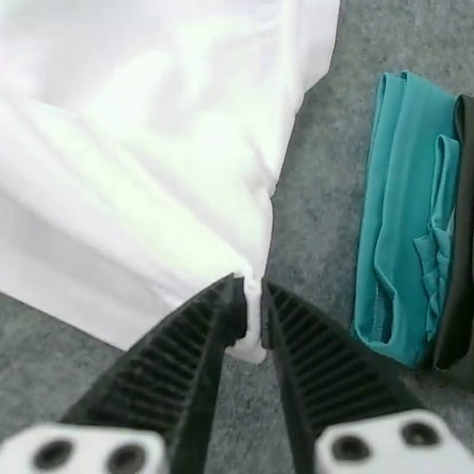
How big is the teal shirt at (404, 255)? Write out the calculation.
Actual span ≈ 14.6 cm
Opposite edges: (394, 359), (422, 78)
Span in pixels = √((422 - 394)² + (359 - 78)²) = 282 px
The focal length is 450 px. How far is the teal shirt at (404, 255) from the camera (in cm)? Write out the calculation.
Distance from the camera = focal length × actual span / span in pixels = 450 × 14.6 / 282 = 23.3 cm
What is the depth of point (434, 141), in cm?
23.9
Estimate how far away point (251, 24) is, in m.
0.20
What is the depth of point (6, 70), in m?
0.16
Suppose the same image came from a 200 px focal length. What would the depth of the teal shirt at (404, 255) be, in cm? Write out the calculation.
Distance from the camera = focal length × actual span / span in pixels = 200 × 14.6 / 282 = 10.4 cm
